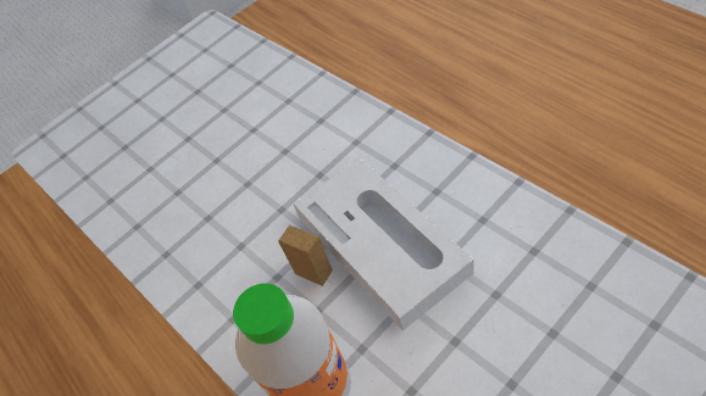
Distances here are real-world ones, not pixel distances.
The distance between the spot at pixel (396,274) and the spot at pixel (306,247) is 2.7 inches.
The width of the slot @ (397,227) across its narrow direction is 0.8 inches.
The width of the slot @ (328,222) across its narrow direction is 0.3 inches.
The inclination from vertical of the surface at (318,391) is 0°.
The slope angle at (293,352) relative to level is 60°.
